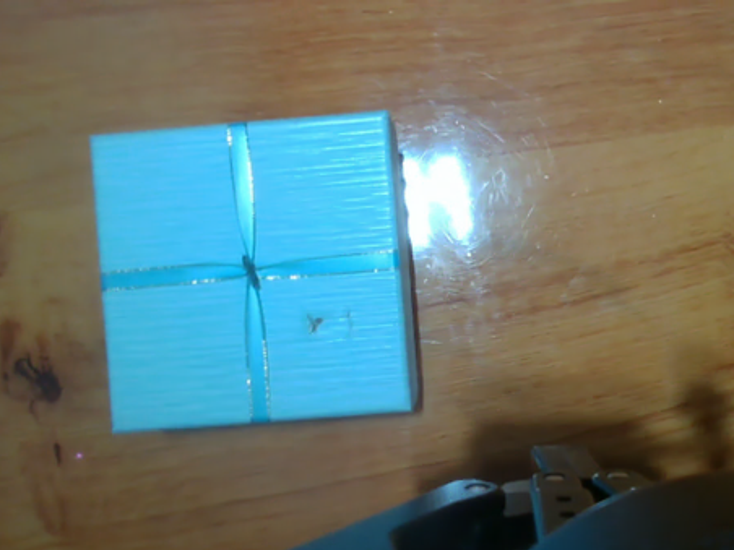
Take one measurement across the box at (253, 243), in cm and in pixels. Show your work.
Real span: about 14.7 cm
Endpoints: (244, 124), (267, 420)
Span in pixels = sqrt((267 - 244)^2 + (420 - 124)^2) = 297 px
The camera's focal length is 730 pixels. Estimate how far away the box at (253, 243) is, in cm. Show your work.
Depth = focal length * real span / span in pixels = 730 * 14.7 / 297 = 36.1 cm
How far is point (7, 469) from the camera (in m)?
0.45
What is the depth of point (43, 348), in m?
0.45
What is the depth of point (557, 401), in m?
0.44
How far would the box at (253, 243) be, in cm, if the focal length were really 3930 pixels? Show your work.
Depth = focal length * real span / span in pixels = 3930 * 14.7 / 297 = 194.5 cm
